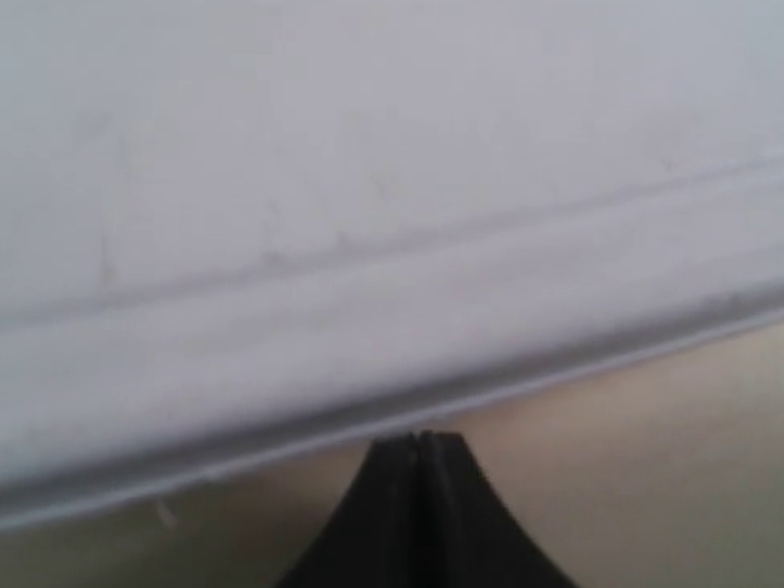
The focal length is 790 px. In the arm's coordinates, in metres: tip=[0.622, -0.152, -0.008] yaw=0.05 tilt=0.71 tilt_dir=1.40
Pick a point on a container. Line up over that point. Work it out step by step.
Container: pixel (382, 168)
Spot straight below the gripper: (396, 498)
Offset right in the image ≈ -0.003 m
Offset up in the image ≈ 0.065 m
Image right, in the arm's axes = (cos(yaw), sin(yaw)) = (cos(0.05), sin(0.05)) = (0.999, 0.050)
Image up, in the arm's axes = (-sin(yaw), cos(yaw)) = (-0.050, 0.999)
Move = offset right * image right + offset up * image up = -0.003 * (0.999, 0.050) + 0.065 * (-0.050, 0.999) = (-0.006, 0.065) m
New position = tip + move = (0.622, -0.152) + (-0.006, 0.065) = (0.616, -0.087) m
Distance to move = sqrt((-0.006)^2 + 0.065^2) = 0.065 m
Already lined up (within 0.02 m)? 0.065 >= 0.02, so no
